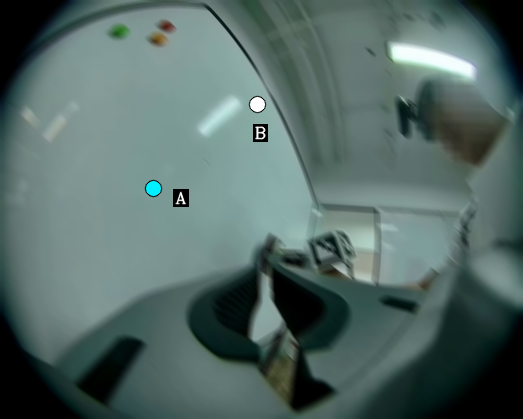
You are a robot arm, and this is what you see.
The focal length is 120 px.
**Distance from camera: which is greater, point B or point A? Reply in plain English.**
Ranking point B and point A by depth, the farther comes out as point B.

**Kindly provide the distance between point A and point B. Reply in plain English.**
A string stretched from point A to point B would measure 36.5 cm.

